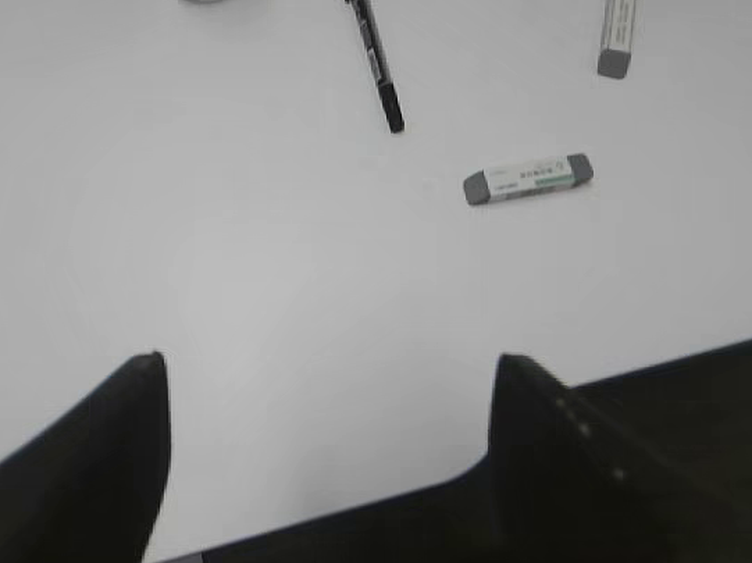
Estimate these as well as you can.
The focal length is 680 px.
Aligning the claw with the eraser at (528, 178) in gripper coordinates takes 10.8 centimetres right and 3.2 centimetres down.
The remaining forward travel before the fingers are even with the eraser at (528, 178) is 24.0 centimetres.
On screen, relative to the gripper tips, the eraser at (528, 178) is higher.
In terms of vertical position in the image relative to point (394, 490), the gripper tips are further up.
